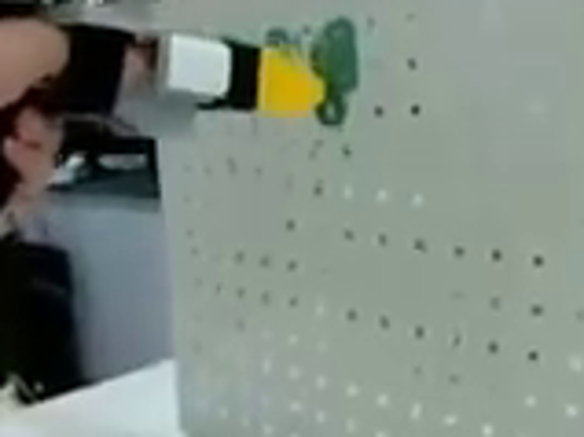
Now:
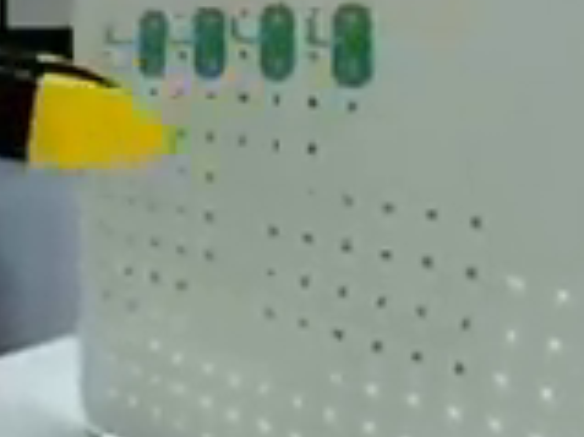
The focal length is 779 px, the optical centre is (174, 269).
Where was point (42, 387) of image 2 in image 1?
[141, 407]
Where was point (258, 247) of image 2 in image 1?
[338, 254]
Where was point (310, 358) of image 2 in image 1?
[392, 357]
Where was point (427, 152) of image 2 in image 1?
[488, 148]
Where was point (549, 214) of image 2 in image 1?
out of view
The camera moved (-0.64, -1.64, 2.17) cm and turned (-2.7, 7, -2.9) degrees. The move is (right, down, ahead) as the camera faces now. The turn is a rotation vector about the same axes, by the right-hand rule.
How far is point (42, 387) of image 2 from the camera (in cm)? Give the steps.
Match in image 1: (141, 407)
Lens distortion: small
Without the rotation = (141, 407) rotated by (2.7, -7, 2.9) degrees = (39, 367)
Parallax in y = 367 − 387 = -20 px
Pixels from centre = 367 − 269 = 98 px
Depth = (focal length × move down − pixels from centre × move ahead) / parallax = (779 × (-1.64) − 98 × 2.17) / (-20) = (-1277.56 − 212.66) / (-20) = -1490.22 / (-20) = 74.5 cm
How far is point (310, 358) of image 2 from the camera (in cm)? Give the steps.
Match in image 1: (392, 357)
Lens distortion: too large to triangulate
Estimated depth ≈ 46.1 cm
